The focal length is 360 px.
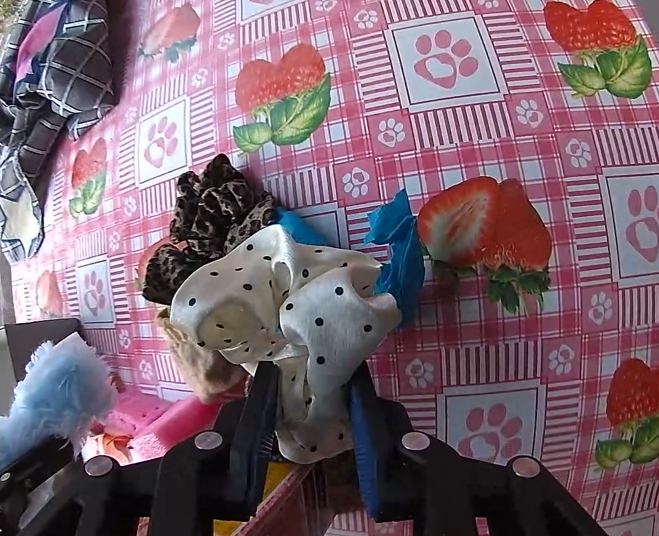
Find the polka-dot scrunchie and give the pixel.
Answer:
(284,300)

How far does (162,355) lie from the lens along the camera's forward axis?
30.5 centimetres

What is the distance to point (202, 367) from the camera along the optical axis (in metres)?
0.244

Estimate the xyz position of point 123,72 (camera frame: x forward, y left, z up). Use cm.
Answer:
(32.7, 23.8, 23.0)

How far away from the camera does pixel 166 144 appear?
300 mm

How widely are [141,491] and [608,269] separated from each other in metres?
0.230

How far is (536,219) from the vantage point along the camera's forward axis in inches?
7.05

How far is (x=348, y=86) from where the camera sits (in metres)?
0.227

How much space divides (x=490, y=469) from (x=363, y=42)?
0.831 ft

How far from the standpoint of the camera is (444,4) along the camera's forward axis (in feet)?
0.618

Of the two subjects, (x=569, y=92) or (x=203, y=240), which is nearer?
(x=569, y=92)

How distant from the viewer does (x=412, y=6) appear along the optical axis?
19.8 centimetres

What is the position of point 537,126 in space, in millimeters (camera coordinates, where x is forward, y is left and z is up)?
(173, -122, 82)

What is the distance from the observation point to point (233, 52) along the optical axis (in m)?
0.271

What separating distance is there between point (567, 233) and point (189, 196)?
24.9 centimetres

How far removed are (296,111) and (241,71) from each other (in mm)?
74

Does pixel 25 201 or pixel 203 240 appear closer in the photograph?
pixel 203 240

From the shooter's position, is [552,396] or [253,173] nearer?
[552,396]
